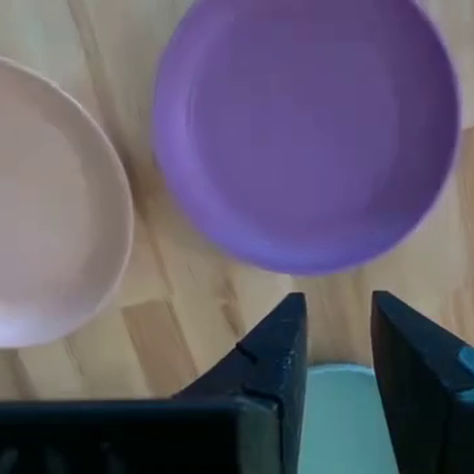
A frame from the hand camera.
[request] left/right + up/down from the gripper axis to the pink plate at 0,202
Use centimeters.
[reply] You'd move 22.2 cm left and 2.5 cm down.
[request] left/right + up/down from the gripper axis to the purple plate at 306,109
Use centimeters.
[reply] It's 0.7 cm left and 3.5 cm up.
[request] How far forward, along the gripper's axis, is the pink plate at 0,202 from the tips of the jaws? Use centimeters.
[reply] Still 19.2 cm.
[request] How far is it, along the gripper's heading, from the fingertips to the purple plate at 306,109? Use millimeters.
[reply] The purple plate at 306,109 is 206 mm ahead.
